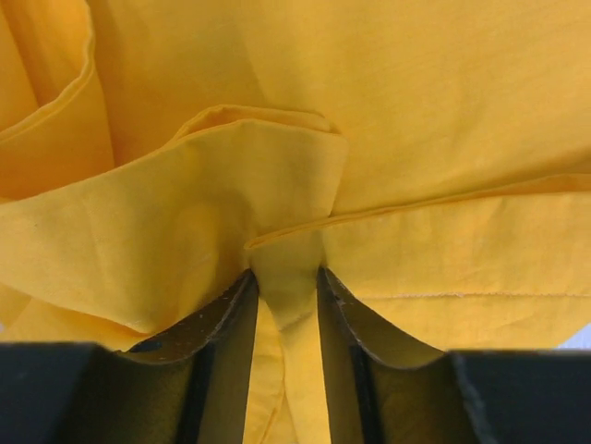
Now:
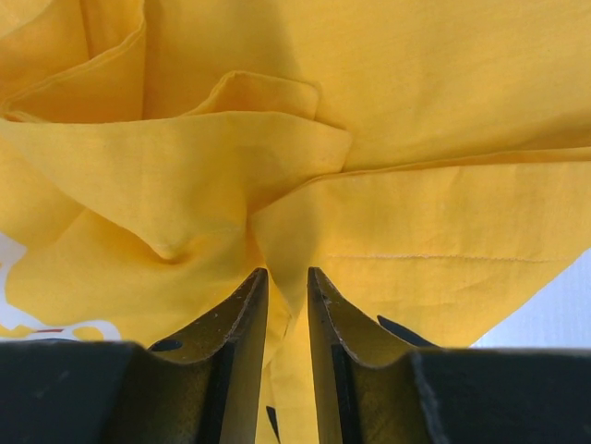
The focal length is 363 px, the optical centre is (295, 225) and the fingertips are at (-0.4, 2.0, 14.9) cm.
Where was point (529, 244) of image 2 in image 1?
[582, 279]
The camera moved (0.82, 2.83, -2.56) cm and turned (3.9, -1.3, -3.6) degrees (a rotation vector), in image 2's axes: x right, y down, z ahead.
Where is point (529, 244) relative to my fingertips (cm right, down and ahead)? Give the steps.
Same point in image 1: (582, 279)
Lens distortion: small
With the camera's turn undone = (582, 279) rotated by (-3.9, 1.3, 3.6) degrees = (595, 325)
Disparity in y = 325 - 244 = 81 px
Pixels from centre = 325 - 225 = 100 px
Depth = (focal length × move down - pixels from centre × move ahead) / disparity = (363 × 2.83 - 100 × (-2.56)) / 81 = (1027.29 - (-256)) / 81 = 1283.29 / 81 = 15.8 cm
Right of the camera ≈ 10.3 cm
Down from the camera ≈ 0.9 cm
From the fingertips = (right, down, depth) - fingertips = (10.3, 0.9, 15.8) - (-0.4, 2.0, 14.9) = (10.7, -1.1, 0.9) cm
Between the fingers? no
